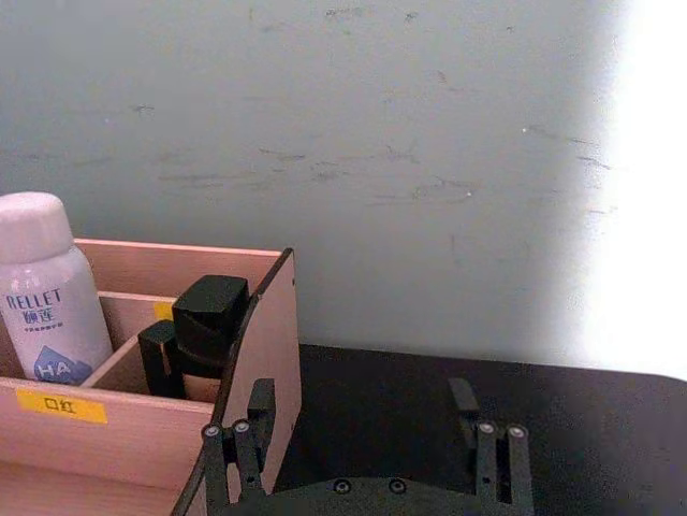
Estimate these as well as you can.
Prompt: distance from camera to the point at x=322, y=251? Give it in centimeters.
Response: roughly 39.0 cm

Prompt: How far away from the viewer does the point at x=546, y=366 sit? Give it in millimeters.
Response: roughly 385 mm

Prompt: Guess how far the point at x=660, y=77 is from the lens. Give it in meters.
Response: roughly 0.297 m

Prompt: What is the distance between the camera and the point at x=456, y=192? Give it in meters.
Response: roughly 0.351 m

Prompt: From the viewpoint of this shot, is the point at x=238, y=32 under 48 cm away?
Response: yes

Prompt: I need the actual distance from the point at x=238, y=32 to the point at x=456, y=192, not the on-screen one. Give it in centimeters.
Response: roughly 21.3 cm

